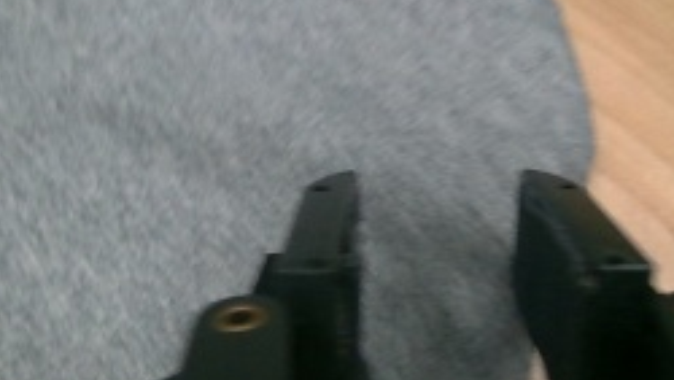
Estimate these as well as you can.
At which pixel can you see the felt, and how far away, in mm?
x=114, y=98, 140 mm
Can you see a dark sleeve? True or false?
false
